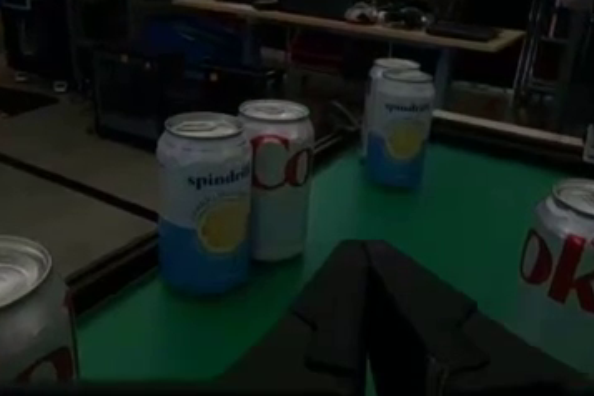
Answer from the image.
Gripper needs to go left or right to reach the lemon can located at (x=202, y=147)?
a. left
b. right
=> a.
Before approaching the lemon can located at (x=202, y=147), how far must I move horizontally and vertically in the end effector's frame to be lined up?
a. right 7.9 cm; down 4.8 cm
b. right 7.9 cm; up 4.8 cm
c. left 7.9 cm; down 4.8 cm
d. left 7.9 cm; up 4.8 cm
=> c.
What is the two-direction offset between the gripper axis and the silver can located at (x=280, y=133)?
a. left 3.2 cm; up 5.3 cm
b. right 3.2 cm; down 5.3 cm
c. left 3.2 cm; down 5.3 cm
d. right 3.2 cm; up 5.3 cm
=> c.
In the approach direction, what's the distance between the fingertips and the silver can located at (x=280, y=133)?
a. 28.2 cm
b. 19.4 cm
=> a.
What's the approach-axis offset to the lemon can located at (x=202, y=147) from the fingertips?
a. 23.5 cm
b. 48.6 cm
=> a.
